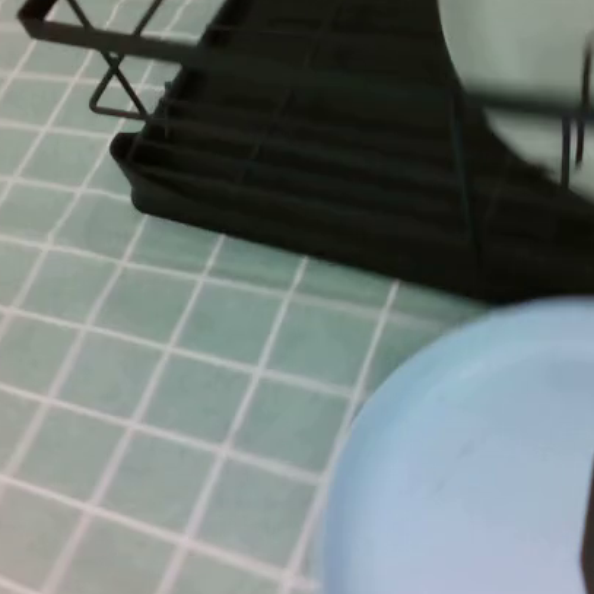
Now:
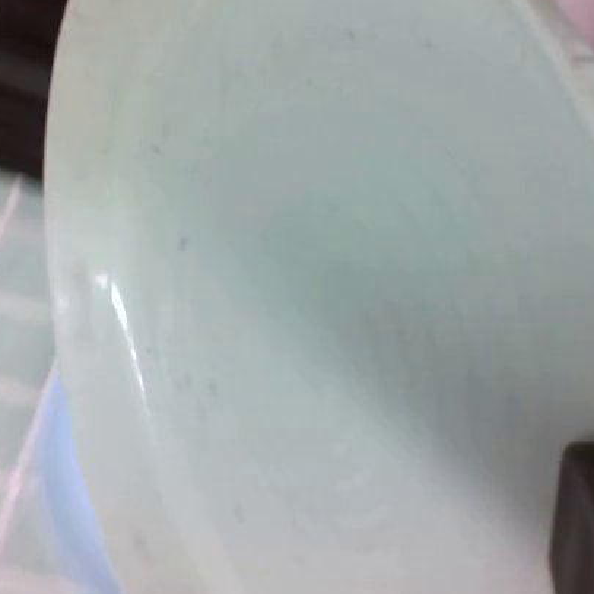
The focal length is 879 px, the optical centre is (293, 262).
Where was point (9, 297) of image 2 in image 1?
[279, 356]
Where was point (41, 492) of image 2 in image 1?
[323, 557]
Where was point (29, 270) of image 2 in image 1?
[298, 329]
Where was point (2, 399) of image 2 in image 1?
[276, 459]
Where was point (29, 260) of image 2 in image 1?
[298, 319]
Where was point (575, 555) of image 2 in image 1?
on the gripper
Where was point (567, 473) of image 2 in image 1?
on the gripper
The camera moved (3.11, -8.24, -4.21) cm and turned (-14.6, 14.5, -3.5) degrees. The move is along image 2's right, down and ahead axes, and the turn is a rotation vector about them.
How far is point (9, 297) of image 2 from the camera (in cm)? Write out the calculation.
Same point in image 1: (279, 356)
Lens distortion: small
Without the rotation = (279, 356) rotated by (14.6, -14.5, 3.5) degrees = (50, 121)
Shift in y = 121 - 297 = -176 px
Pixels from centre = 121 - 262 = -141 px
Depth = (focal length * move down - pixels from centre * move ahead) / shift = (879 * (-8.24) - (-141) * (-4.21)) / (-176) = (-7242.96 - 593.61) / (-176) = -7836.57 / (-176) = 44.5 cm
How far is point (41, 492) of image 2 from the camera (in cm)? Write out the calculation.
Same point in image 1: (323, 557)
Lens distortion: small
Without the rotation = (323, 557) rotated by (14.6, -14.5, 3.5) degrees = (89, 321)
Shift in y = 321 - 492 = -171 px
Pixels from centre = 321 - 262 = 59 px
Depth = (focal length * move down - pixels from centre * move ahead) / shift = (879 * (-8.24) - 59 * (-4.21)) / (-171) = (-7242.96 - (-248.39)) / (-171) = -6994.57 / (-171) = 40.9 cm
